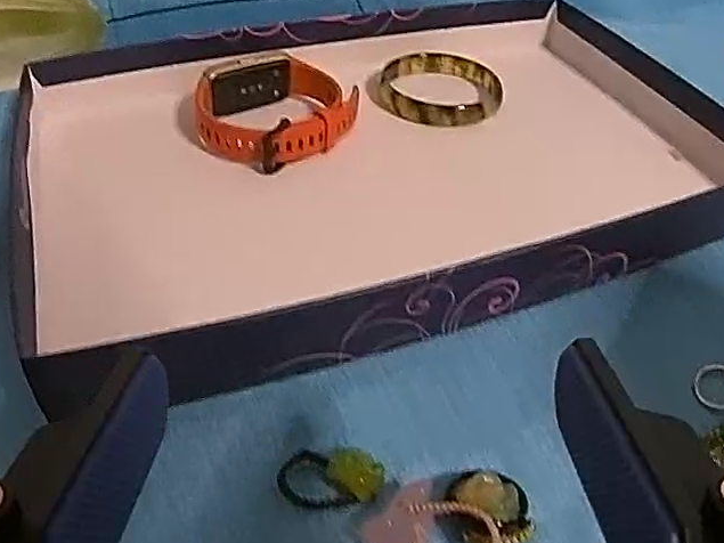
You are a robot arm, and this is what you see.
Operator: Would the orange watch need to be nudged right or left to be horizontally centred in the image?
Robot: right
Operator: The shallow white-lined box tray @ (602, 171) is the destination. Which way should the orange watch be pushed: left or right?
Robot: right
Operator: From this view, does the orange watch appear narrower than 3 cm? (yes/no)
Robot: No
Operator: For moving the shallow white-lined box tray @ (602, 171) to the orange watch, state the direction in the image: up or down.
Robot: up
